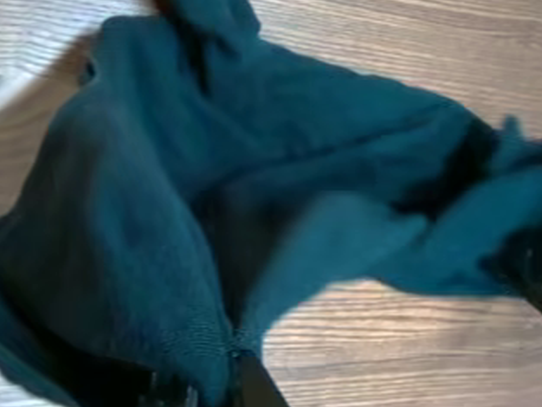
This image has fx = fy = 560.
What depth would a depth sensor at the camera report for the fabric at (232, 187)?
(a) 38.5 cm
(b) 20.5 cm
(c) 72.5 cm
=> (a) 38.5 cm
Tell me the distance from the viewpoint to pixel (165, 18).
(a) 20.1 cm
(b) 6.0 cm
(c) 36.6 cm
(d) 11.0 cm
=> (c) 36.6 cm
Estimate the distance between the camera and pixel (508, 118).
(a) 11.9 cm
(b) 51.2 cm
(c) 24.7 cm
=> (b) 51.2 cm
Is pixel (307, 368) further back in the scene than pixel (108, 32)?
(a) No
(b) Yes
=> (b) Yes
Tell me the distance from the viewpoint to pixel (335, 364).
(a) 21.2 cm
(b) 93.2 cm
(c) 44.5 cm
=> (c) 44.5 cm
Estimate the distance that separates pixel (508, 118) and pixel (335, 364).
(a) 12.2 cm
(b) 56.7 cm
(c) 26.3 cm
=> (c) 26.3 cm
